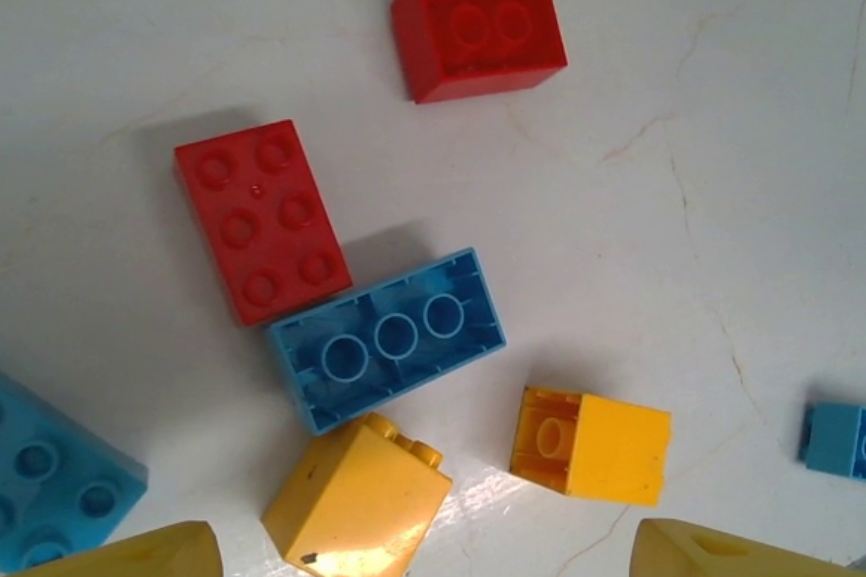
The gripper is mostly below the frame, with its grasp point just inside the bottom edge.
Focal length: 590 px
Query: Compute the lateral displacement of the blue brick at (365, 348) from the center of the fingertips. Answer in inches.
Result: Left 0.6 in.
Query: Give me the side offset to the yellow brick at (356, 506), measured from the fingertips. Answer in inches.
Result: Left 0.7 in.
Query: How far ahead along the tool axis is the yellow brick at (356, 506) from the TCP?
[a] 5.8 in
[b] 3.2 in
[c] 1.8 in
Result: c
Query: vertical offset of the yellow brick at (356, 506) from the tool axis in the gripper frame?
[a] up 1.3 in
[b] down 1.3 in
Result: b
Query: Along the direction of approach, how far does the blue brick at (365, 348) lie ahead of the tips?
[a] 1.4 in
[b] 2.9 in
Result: b
